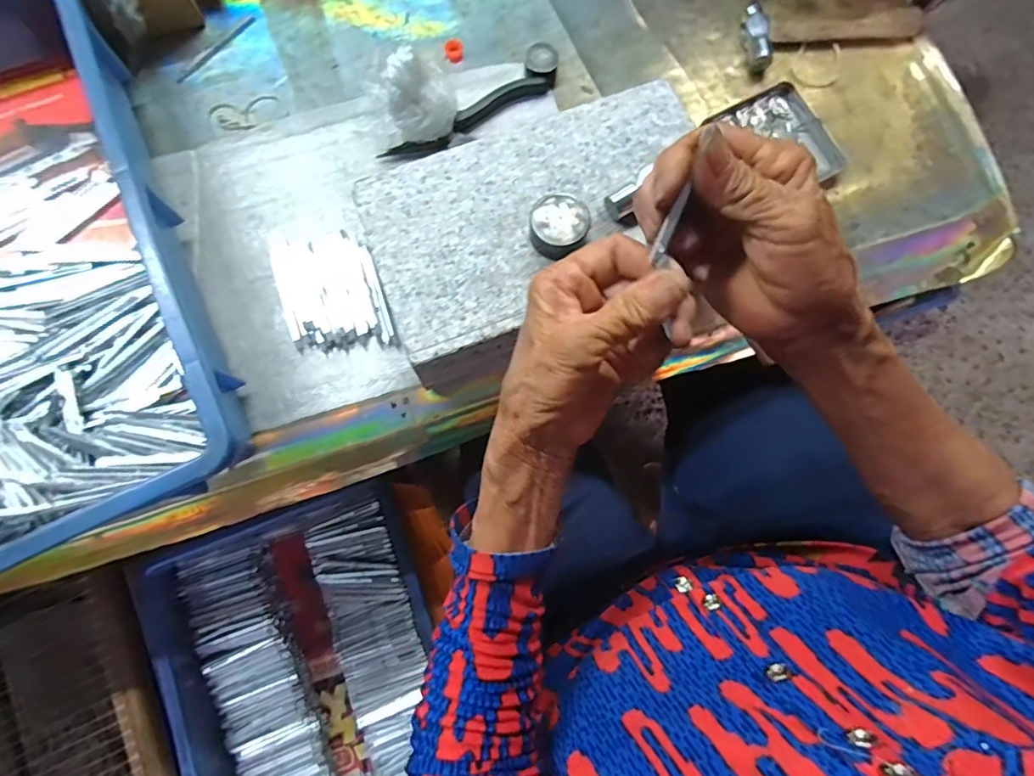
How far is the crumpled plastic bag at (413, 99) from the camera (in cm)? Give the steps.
Edges: (410, 44), (410, 142)
Real size ≈ 8.0 cm
Size in the image = 142 - 44 = 98 px
Focal length ≈ 510 px
Distance = focal length × real size / size in the image = 510 × 8.0 / 98 = 41.6 cm
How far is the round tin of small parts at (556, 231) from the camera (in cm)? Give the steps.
Edges: (555, 193), (555, 261)
Real size ≈ 4.5 cm
Size in the image = 261 - 193 = 68 px
Distance = focal length × real size / size in the image = 510 × 4.5 / 68 = 33.8 cm
